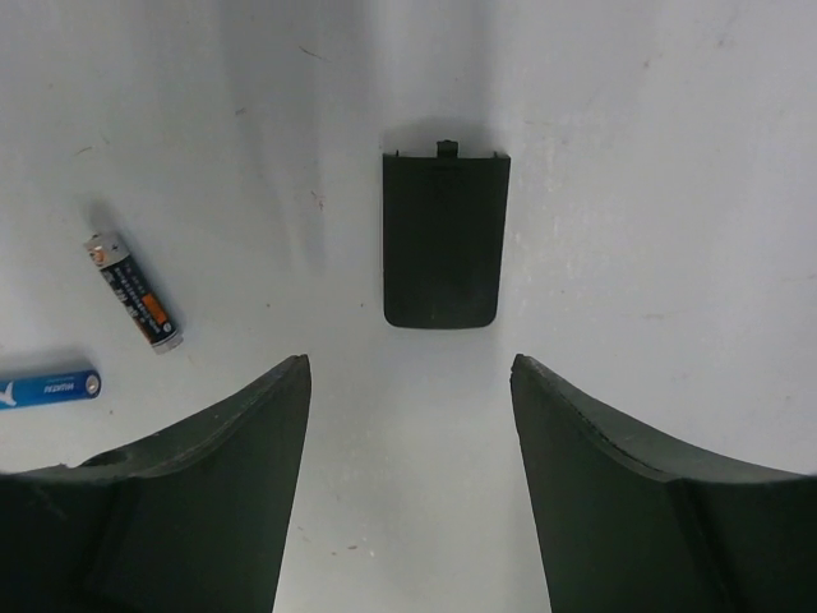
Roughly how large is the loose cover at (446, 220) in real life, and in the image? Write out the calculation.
Real span ≈ 6.0 cm
Edge pixels: (446, 141), (446, 328)
Span in the image = 328 - 141 = 187 px
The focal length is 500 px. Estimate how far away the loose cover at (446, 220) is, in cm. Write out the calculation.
Distance from the camera = focal length · real span / span in the image = 500 · 6.0 / 187 = 16.0 cm
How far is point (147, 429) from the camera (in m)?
0.19
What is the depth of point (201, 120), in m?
0.14
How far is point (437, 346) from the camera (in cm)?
17.8
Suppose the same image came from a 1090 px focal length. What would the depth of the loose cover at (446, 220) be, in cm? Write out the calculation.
Distance from the camera = focal length · real span / span in the image = 1090 · 6.0 / 187 = 35.0 cm
